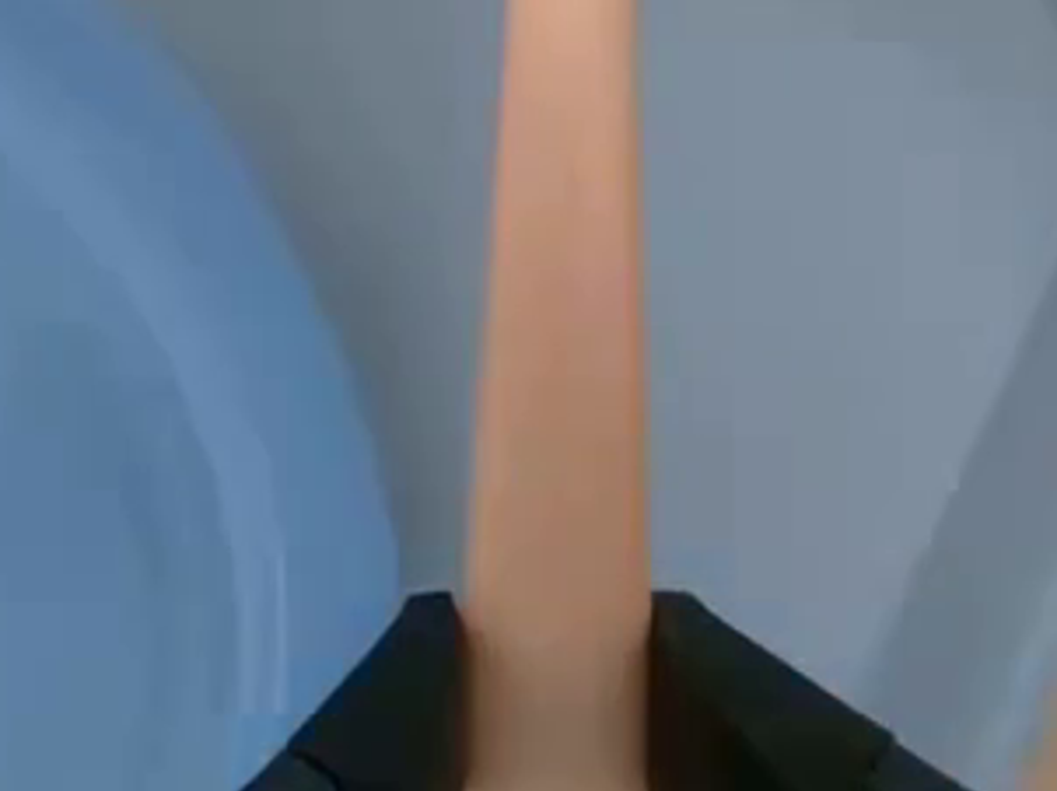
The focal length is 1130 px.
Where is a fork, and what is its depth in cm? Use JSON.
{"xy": [561, 239], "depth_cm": 10.0}
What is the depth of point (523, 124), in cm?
10.1
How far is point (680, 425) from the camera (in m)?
0.190
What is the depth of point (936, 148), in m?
0.186
